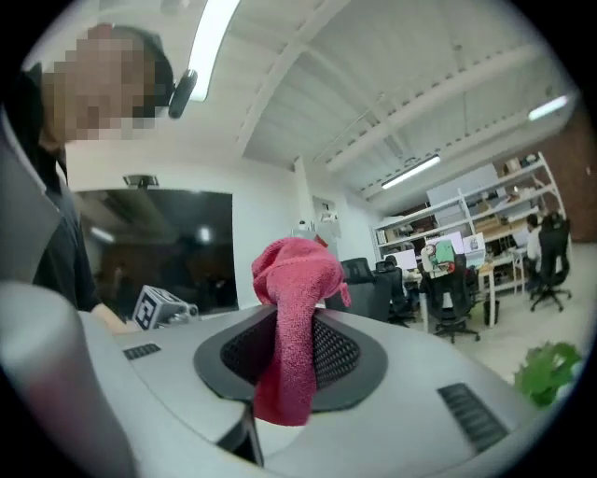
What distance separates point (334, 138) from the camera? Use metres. 1.821 metres
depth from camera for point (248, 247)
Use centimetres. 148.3 centimetres
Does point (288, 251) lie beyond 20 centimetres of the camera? no
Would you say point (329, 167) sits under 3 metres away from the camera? yes
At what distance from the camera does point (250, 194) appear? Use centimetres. 166.9 centimetres
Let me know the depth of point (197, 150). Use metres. 1.423 metres
